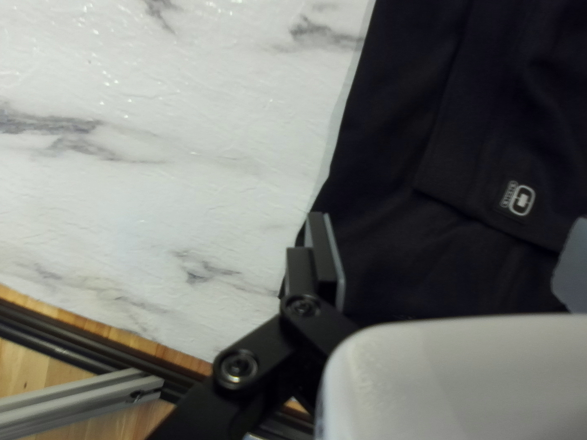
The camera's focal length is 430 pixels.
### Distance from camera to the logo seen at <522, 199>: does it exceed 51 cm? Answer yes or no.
No

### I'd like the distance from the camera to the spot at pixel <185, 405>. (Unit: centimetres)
8.8 cm

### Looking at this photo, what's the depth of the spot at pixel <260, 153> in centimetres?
27.0 cm

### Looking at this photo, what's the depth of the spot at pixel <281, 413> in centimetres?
33.8 cm

